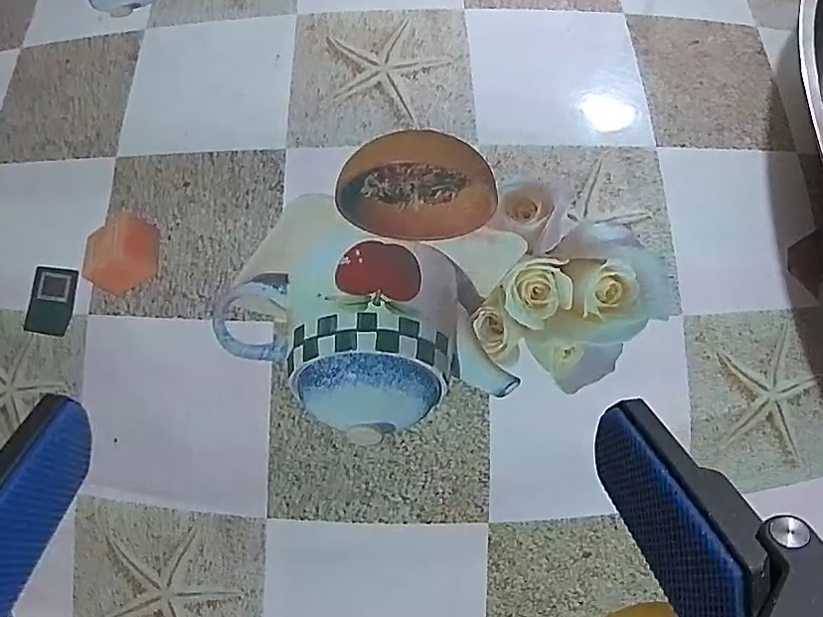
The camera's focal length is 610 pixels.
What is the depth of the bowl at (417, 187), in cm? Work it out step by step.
Actual size ≈ 5.4 cm
Opposite edges: (336, 185), (496, 185)
Size in pixels = 496 - 336 = 160 px
Depth = focal length * actual size / size in pixels = 610 * 5.4 / 160 = 20.6 cm
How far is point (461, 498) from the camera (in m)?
0.17
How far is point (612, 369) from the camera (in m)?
0.17
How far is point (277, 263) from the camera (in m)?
0.20
